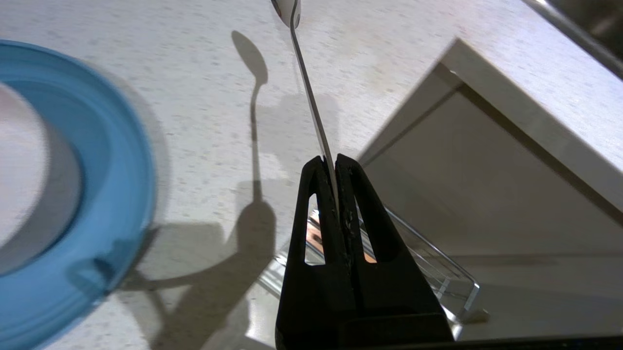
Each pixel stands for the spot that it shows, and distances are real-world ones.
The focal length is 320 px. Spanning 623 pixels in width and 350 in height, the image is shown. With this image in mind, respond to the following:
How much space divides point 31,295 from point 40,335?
2.5 cm

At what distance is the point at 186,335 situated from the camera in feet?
0.666

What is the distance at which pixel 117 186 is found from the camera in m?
0.216

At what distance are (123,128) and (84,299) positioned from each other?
11.4 cm

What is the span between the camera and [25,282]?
0.192 meters

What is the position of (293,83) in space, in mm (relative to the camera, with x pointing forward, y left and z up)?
(268, 14, 82)

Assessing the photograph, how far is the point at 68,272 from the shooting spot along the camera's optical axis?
0.650 feet

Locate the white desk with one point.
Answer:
[204,97]

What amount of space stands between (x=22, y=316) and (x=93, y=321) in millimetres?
36

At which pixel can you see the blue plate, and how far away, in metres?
(121, 204), 0.213 metres

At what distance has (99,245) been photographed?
0.206 meters

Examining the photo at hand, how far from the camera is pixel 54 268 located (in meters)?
0.198

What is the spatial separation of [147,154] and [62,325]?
11.4cm

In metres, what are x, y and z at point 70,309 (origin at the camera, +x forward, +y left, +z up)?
(0.189, 0.145, -0.079)

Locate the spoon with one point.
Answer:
(312, 112)

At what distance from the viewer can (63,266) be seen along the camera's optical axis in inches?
7.83

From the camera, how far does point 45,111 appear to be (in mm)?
221
